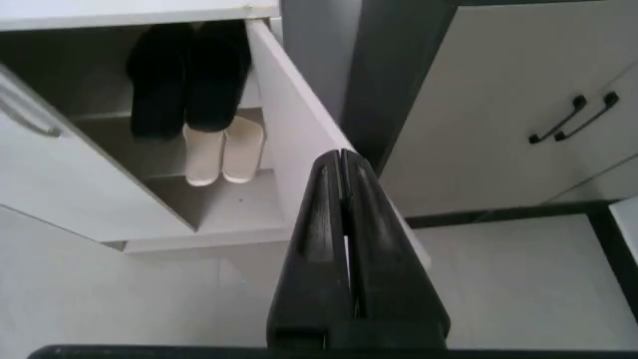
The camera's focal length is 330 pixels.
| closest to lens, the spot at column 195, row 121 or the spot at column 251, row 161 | The spot at column 195, row 121 |
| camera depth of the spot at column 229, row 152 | 74.6 cm |
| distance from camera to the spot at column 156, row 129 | 49.0 cm |
